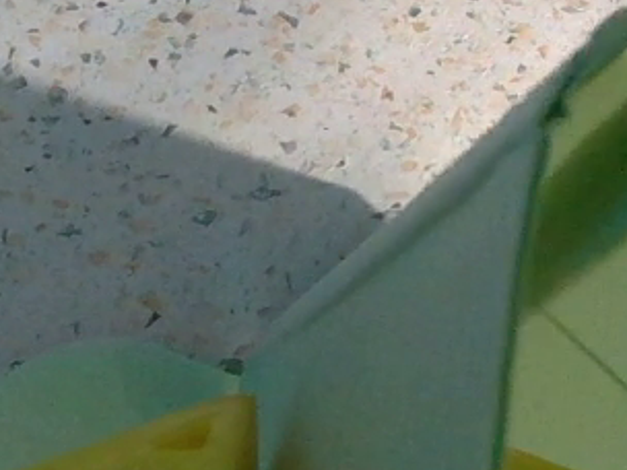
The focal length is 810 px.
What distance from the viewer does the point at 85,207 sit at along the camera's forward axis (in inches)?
5.46

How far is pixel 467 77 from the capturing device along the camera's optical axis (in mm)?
165

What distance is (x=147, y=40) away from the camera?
0.150 meters

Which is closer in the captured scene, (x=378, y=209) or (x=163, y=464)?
(x=163, y=464)

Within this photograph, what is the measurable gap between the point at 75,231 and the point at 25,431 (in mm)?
33

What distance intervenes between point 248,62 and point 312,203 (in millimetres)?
30

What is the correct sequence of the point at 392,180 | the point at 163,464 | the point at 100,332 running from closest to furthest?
the point at 163,464
the point at 100,332
the point at 392,180

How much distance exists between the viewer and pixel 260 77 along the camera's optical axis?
0.154 meters

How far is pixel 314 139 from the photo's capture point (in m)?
0.153

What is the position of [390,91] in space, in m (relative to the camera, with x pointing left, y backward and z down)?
(-0.015, -0.160, -0.029)

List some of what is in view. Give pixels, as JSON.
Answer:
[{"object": "paper box", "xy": [415, 357]}]

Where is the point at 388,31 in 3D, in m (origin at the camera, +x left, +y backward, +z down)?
(-0.016, -0.163, -0.042)

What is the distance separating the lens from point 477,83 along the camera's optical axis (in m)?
0.165

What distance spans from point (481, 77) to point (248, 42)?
1.94 inches

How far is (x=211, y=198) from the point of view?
0.475 feet

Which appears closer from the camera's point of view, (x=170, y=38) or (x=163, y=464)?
(x=163, y=464)

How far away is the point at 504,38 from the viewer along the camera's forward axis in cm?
17.0
